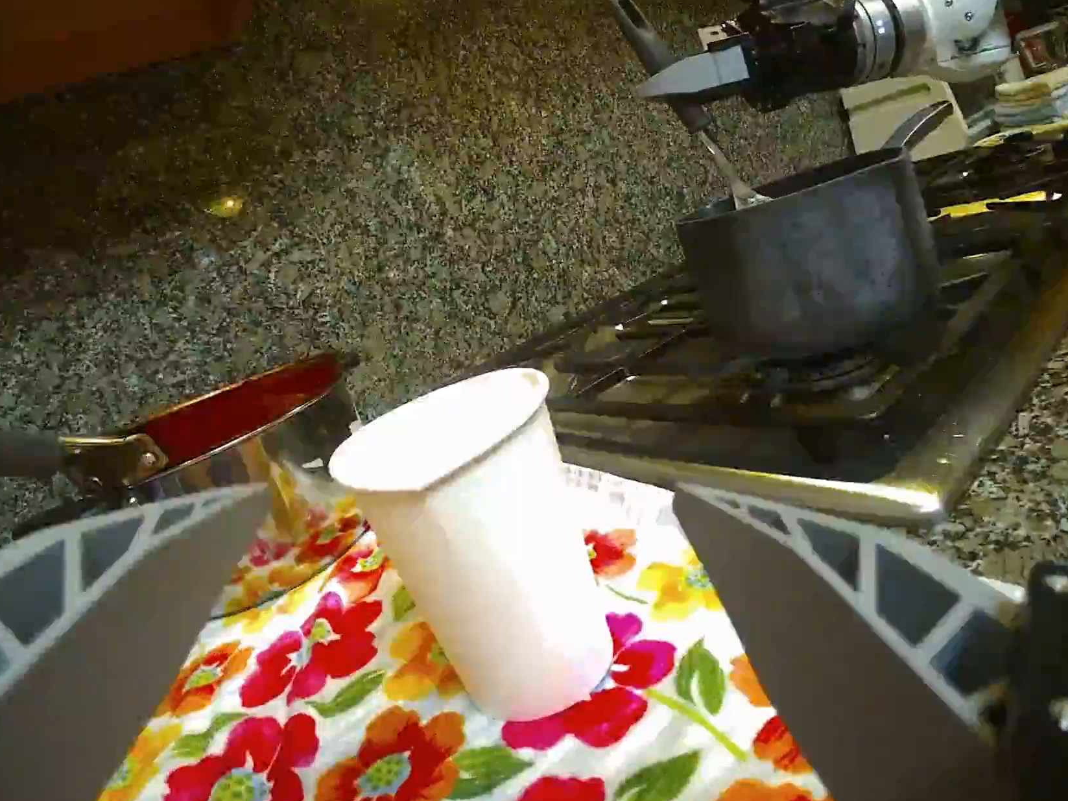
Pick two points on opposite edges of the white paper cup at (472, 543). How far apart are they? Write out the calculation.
Actual size ~ 12.8 cm
Edges: (430, 392), (522, 720)
Size in the image = sqrt((522 - 430)**2 + (720 - 392)**2) = 341 px
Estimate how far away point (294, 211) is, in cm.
68.0
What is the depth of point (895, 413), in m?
0.267
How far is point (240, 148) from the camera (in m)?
0.656
